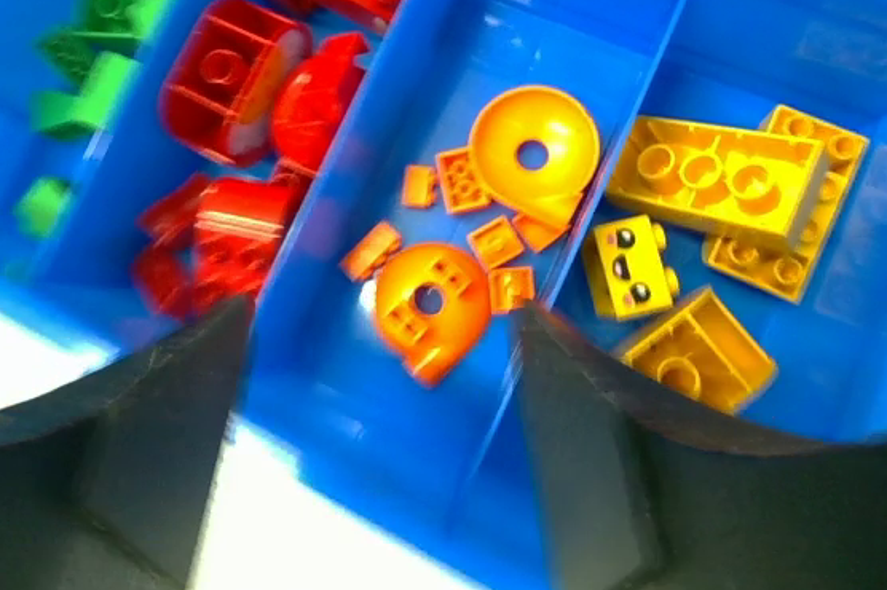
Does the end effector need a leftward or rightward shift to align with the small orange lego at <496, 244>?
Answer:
right
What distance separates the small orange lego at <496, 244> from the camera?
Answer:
243mm
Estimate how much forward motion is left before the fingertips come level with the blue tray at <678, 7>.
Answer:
99mm
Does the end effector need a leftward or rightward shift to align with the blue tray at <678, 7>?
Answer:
right
